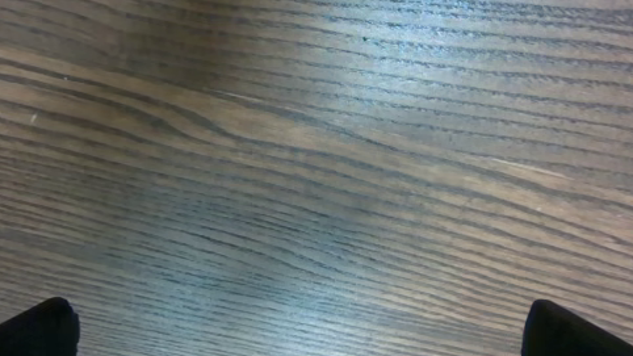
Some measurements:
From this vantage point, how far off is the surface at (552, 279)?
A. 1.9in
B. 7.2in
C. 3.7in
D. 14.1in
B
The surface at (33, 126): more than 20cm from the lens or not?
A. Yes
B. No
B
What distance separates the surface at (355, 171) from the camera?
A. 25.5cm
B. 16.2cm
B
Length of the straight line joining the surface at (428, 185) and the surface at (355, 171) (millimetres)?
29mm.
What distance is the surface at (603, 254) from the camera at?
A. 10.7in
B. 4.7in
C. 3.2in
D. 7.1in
D
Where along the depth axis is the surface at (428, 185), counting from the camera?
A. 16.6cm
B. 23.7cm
A
